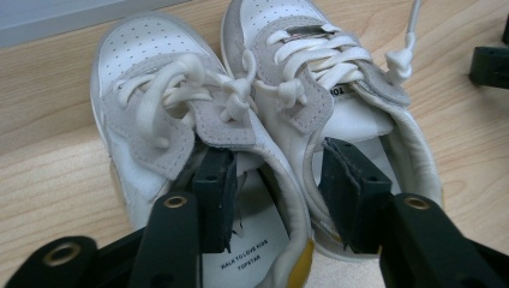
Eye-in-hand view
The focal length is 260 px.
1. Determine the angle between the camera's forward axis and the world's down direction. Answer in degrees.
17°.
